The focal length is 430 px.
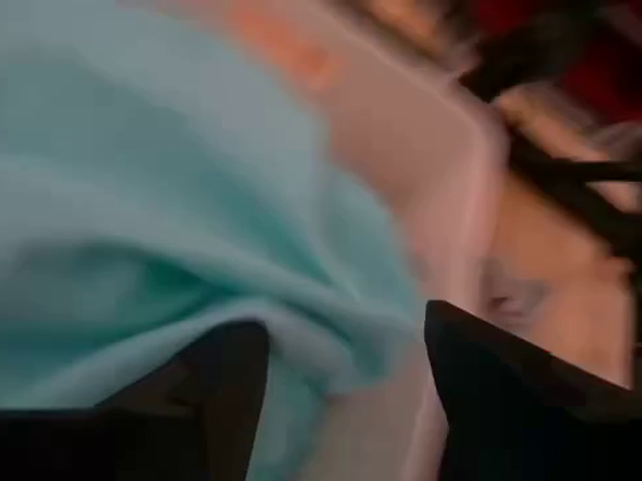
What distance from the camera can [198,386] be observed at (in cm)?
6.5

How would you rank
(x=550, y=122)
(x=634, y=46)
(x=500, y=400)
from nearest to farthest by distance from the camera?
(x=500, y=400) → (x=550, y=122) → (x=634, y=46)

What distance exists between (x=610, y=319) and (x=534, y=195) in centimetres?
20.0

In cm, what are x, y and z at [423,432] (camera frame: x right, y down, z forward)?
(4.4, 8.2, 18.4)

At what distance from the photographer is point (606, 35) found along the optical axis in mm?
1664

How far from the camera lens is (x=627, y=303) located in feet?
2.067

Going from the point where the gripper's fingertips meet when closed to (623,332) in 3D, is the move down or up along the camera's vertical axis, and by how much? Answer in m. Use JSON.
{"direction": "down", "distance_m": 0.107}

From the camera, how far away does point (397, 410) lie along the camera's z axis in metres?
0.198

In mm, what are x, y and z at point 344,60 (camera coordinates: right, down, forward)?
(15, -118, 286)

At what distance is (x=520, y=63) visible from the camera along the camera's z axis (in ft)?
1.730

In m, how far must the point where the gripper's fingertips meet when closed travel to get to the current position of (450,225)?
0.166

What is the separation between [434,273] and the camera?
246 millimetres

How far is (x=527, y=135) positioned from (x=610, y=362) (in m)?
0.337

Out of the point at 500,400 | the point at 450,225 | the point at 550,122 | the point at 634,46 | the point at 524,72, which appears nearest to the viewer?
the point at 500,400

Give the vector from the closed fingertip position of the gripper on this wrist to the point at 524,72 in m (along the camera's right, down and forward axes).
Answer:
(0.240, -0.224, 0.421)

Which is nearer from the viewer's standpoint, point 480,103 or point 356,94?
point 356,94

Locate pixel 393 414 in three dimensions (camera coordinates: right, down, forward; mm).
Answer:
(33, 80, 198)

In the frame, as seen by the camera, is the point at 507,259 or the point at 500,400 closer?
the point at 500,400

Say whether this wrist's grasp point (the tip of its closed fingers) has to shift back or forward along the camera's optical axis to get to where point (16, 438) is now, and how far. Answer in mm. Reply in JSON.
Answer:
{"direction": "back", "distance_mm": 75}

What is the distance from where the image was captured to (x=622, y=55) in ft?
5.534

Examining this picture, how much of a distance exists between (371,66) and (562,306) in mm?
447

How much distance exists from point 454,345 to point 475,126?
9.06 inches

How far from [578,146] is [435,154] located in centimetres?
53.6

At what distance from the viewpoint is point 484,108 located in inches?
23.36

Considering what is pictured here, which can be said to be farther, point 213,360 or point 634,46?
point 634,46

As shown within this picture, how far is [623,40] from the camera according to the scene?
5.418ft

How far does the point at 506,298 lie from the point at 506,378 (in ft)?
1.600
